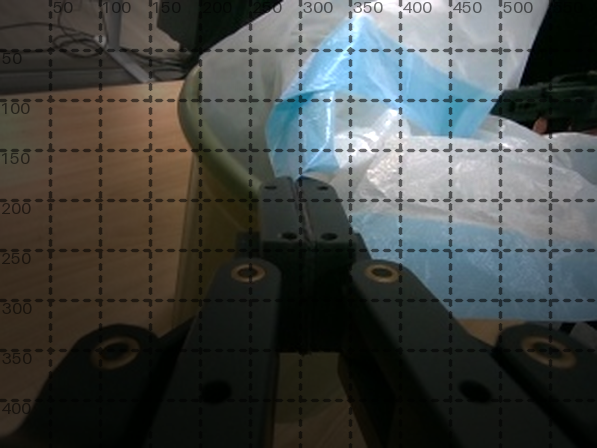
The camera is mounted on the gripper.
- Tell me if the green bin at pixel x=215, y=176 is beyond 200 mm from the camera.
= Nope.
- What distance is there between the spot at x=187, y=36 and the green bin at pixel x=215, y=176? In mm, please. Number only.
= 2120
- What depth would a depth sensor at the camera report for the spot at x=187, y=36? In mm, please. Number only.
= 2000
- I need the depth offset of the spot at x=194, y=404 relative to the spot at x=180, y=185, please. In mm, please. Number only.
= -405
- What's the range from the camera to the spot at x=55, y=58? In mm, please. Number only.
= 1781
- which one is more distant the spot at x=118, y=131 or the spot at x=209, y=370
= spot at x=118, y=131
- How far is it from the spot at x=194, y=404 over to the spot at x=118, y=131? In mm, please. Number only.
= 508
